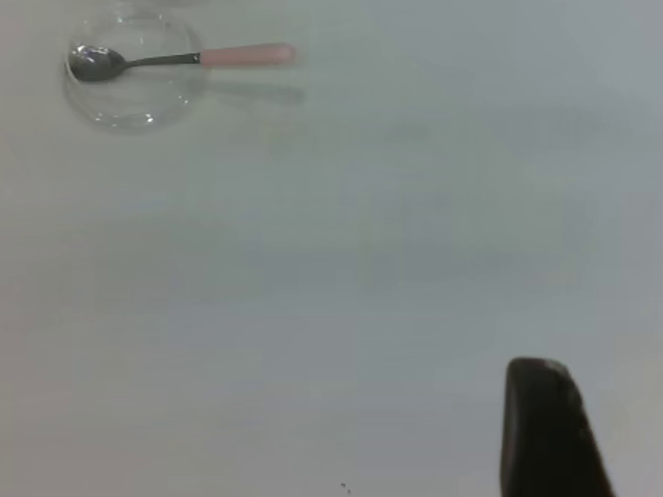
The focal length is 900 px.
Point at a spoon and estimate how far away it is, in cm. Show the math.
Pixel: (92, 64)
Opposite edges: (68, 63), (289, 62)
Size in the image = sqrt((289 - 68)^2 + (63 - 62)^2) = 221 px
True size ≈ 13.5 cm
Depth = focal length * true size / size in the image = 900 * 13.5 / 221 = 55.0 cm
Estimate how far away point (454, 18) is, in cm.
57.7
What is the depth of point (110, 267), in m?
0.496
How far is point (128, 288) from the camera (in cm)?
49.0
